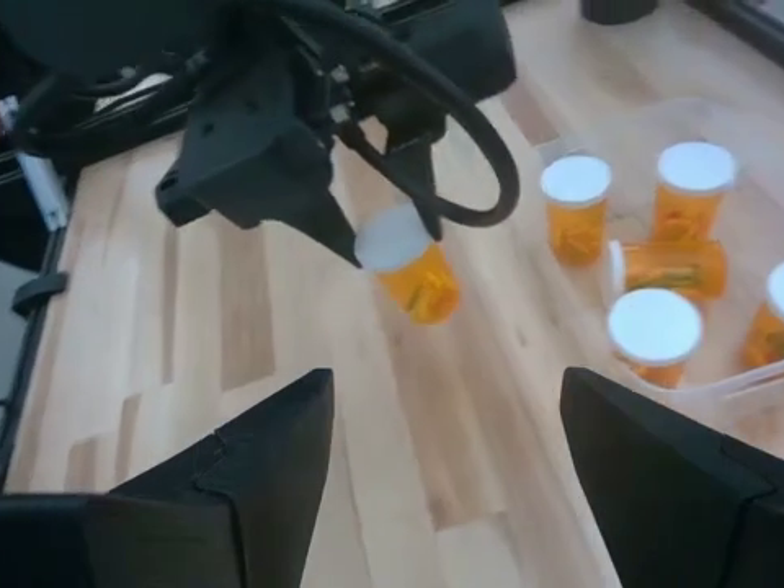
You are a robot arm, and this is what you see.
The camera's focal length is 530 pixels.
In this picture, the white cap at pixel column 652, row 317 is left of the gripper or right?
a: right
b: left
a

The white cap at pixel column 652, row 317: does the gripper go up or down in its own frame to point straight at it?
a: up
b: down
b

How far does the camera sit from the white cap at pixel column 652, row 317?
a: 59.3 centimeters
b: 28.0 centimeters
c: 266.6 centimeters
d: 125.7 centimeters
b

